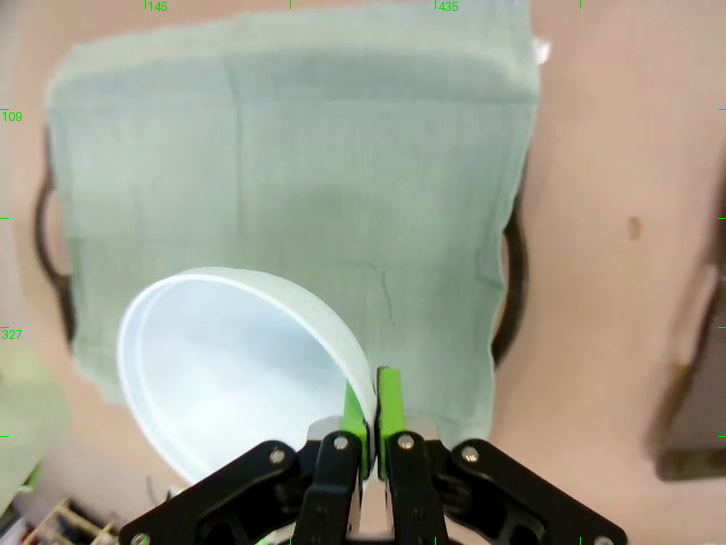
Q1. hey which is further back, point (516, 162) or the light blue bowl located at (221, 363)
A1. point (516, 162)

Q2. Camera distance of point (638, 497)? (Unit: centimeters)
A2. 30.2

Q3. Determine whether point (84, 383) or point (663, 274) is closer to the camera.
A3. point (663, 274)

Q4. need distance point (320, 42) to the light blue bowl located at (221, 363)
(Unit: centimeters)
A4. 18.8

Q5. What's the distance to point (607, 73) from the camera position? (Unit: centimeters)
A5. 21.1

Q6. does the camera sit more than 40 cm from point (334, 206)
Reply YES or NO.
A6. NO

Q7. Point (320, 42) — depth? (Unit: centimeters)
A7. 21.8

